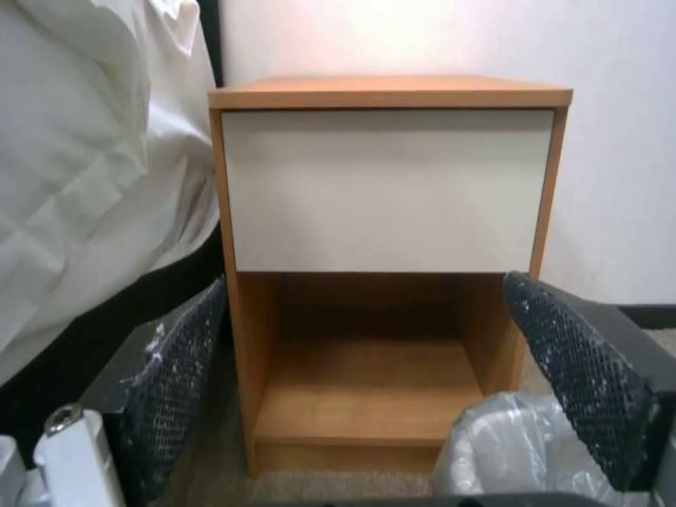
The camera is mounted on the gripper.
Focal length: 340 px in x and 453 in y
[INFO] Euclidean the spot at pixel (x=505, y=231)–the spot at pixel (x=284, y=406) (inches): 15.4
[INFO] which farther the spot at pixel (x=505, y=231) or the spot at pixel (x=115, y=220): spot at pixel (x=505, y=231)
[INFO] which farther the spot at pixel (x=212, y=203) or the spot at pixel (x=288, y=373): spot at pixel (x=288, y=373)
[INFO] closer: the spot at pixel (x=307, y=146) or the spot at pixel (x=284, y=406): spot at pixel (x=307, y=146)
